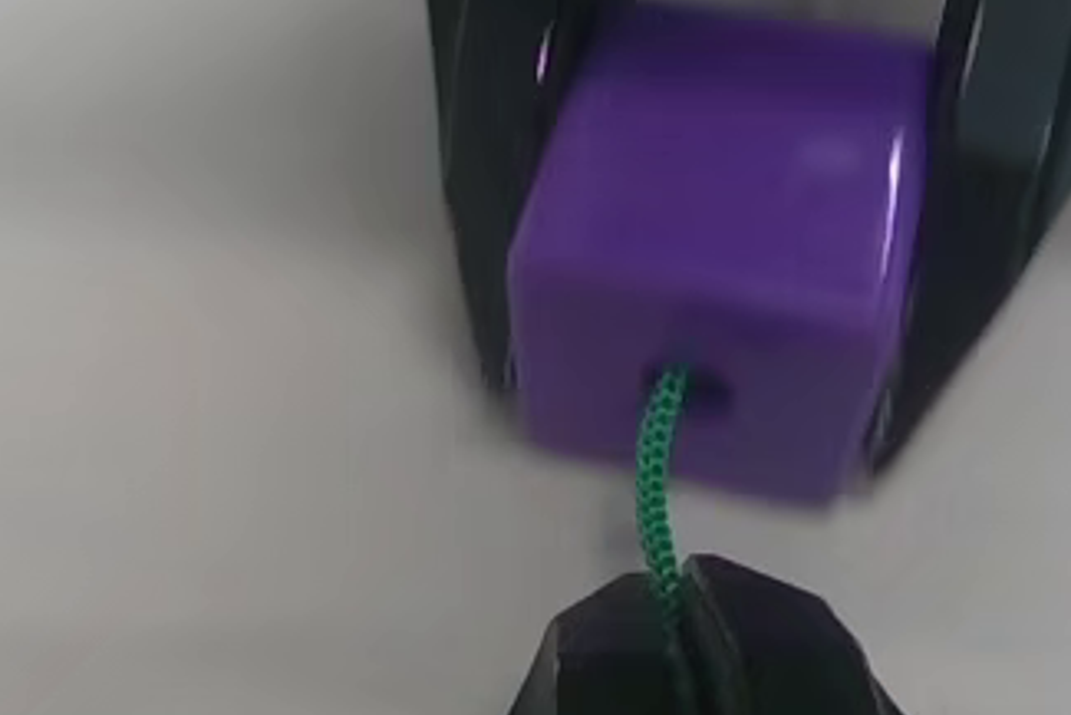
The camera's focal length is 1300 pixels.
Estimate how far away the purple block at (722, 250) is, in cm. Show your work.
Physical size ≈ 3.0 cm
Edge pixels: (519, 221), (911, 278)
Size in pixels = √((911 − 519)² + (278 − 221)²) = 396 px
Depth = focal length × physical size ÷ size in pixels = 1300 × 3.0 ÷ 396 = 9.8 cm
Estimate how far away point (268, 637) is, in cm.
11.0
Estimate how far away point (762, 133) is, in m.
0.103
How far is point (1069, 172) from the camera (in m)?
0.099
